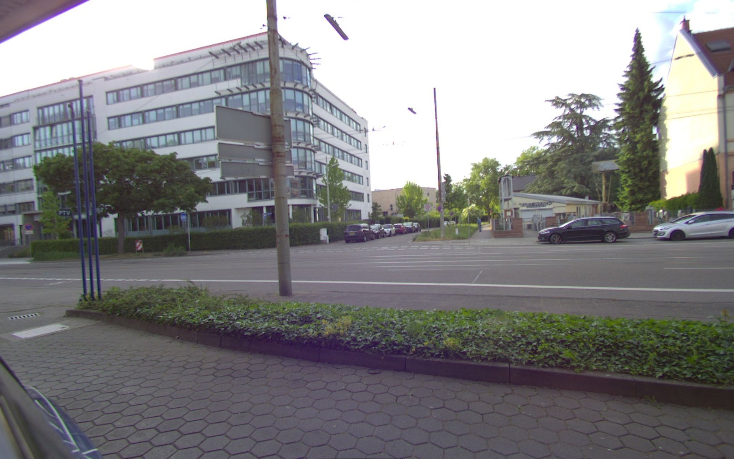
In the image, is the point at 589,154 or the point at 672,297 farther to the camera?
the point at 589,154

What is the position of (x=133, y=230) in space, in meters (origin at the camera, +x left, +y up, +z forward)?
(31.11, -0.27, 52.00)

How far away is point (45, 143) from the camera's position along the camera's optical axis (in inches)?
2010

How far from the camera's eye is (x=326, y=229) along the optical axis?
115ft

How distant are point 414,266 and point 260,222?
1047 inches

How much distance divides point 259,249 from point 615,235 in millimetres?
25490

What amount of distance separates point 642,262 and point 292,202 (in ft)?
110

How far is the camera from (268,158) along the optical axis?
9393 millimetres

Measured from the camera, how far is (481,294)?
27.5ft

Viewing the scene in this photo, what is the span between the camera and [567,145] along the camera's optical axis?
72891mm

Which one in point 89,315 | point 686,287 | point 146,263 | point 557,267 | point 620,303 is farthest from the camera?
point 146,263

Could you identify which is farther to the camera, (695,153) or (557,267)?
(695,153)

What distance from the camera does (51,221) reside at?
42.4 m

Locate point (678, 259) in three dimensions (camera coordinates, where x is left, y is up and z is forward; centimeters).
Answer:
(-1025, -100, 1234)

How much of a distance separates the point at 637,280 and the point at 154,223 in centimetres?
5892

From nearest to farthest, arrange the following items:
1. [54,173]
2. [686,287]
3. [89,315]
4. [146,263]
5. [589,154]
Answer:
[89,315], [686,287], [146,263], [54,173], [589,154]

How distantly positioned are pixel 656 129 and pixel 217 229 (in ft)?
151

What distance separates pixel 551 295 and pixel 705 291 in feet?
9.91

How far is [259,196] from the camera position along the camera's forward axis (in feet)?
153

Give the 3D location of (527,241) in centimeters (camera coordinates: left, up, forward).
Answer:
(-1137, -87, 2613)

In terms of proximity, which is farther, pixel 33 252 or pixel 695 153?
pixel 33 252

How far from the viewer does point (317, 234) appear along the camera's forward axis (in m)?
33.9

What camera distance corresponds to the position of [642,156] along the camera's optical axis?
126 feet
